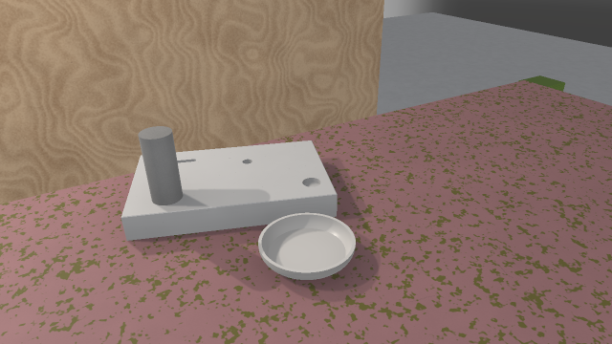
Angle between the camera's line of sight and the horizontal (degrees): 29°
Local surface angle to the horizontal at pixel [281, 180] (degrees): 0°
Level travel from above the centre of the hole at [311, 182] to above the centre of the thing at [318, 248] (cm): 6.2 cm
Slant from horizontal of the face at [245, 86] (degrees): 90°
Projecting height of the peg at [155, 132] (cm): 5.1 cm
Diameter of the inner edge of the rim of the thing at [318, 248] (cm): 5.9 cm
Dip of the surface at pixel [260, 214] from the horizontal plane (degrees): 90°
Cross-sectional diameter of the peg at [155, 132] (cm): 2.2 cm
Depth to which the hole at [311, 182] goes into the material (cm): 0.4 cm
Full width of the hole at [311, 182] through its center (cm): 1.4 cm
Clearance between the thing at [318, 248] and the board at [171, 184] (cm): 0.8 cm
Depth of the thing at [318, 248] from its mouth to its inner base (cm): 0.9 cm
